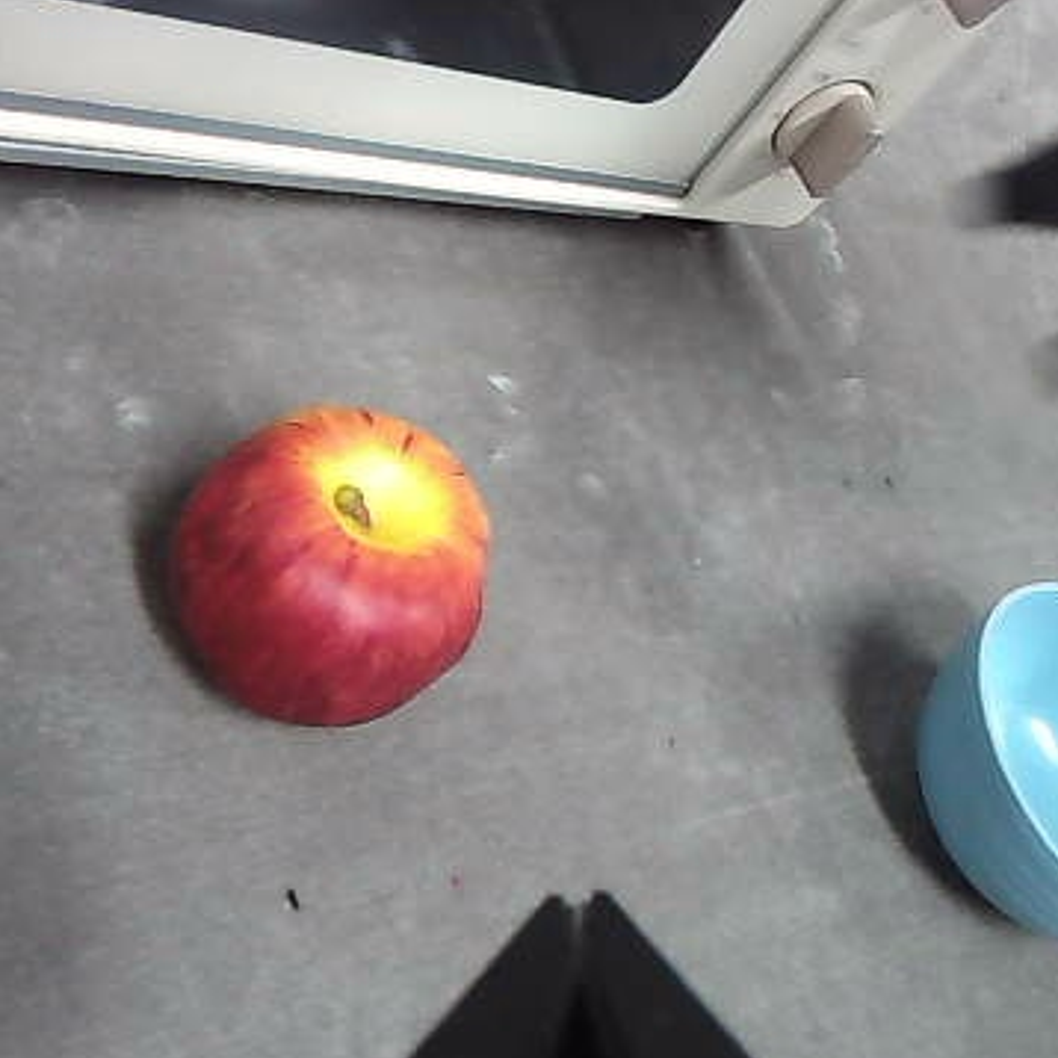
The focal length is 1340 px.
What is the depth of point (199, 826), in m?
0.318
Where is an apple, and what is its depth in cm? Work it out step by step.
Location: (332, 568)
Edges: (193, 653), (471, 480)
Size in pixels = sqrt((471 - 193)^2 + (653 - 480)^2) = 327 px
Physical size: about 7.8 cm
Depth = focal length * physical size / size in pixels = 1340 * 7.8 / 327 = 32.0 cm
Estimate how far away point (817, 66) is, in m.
0.440
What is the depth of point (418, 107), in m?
0.398
